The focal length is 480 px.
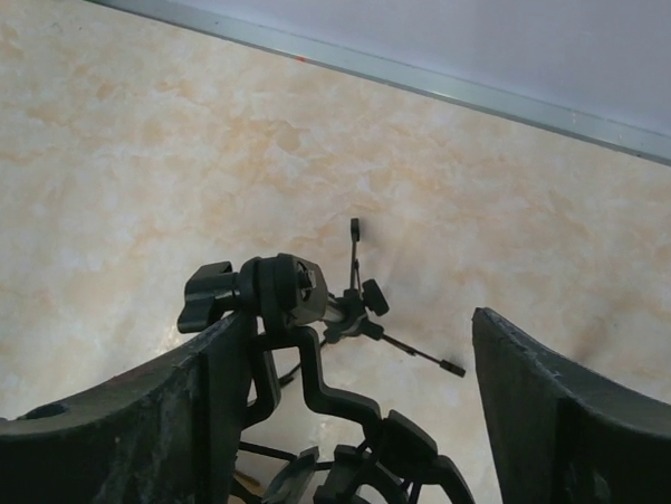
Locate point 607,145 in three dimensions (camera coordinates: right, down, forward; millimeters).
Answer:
(255, -99, 428)

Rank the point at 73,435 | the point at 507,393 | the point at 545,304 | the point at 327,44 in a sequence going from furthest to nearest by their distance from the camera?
the point at 327,44
the point at 545,304
the point at 507,393
the point at 73,435

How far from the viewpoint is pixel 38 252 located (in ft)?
1.602

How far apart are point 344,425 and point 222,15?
0.428m

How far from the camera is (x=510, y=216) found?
16.68 inches

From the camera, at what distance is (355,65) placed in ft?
1.575

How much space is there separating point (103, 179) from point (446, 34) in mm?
355

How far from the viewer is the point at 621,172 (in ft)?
1.359

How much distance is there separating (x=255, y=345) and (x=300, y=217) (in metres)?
0.317

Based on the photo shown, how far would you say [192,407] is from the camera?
3.76 inches

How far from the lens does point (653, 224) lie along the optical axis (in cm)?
40.2

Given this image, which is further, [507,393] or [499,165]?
[499,165]

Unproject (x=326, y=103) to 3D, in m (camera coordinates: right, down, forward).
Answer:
(-0.008, -0.144, 0.471)

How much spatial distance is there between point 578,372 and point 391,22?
16.44 inches

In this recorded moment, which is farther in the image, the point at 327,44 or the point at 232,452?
the point at 327,44

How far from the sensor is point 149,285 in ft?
1.524

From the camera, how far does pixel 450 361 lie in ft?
1.344
